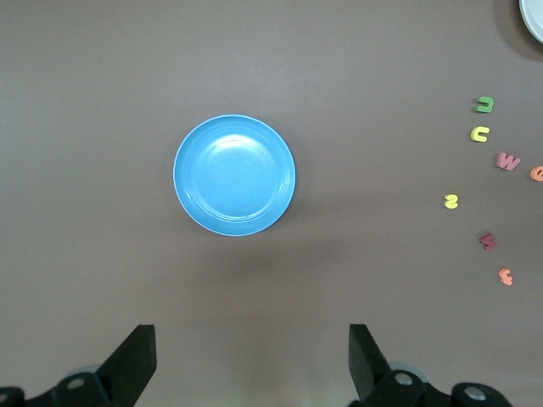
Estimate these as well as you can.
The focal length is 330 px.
- How much farther from the viewer is the surface at 237,314 than the surface at 207,77?
[A] 4.2cm [B] 8.6cm
- [B] 8.6cm
- From the viewpoint of this shot, is the surface at 188,294 under 100cm away?
[A] Yes [B] No
- [A] Yes
- Does the surface at 449,141 fall at a range of less than 20cm from the camera?
[A] No [B] Yes
- [A] No
- what depth is the surface at 209,282 at
[A] 97.3cm [B] 59.4cm
- [B] 59.4cm
- Depth of the surface at 381,387 from the viewer?
[A] 10.2cm [B] 29.0cm [C] 17.2cm [D] 48.8cm
- [A] 10.2cm
- What's the distance to the surface at 200,214 from the camera position?
[A] 33.8cm [B] 55.0cm [C] 89.4cm [D] 20.8cm
- [B] 55.0cm
- What distance is there between the surface at 209,282 and the surface at 207,77?
[A] 17.4cm [B] 35.1cm
- [B] 35.1cm
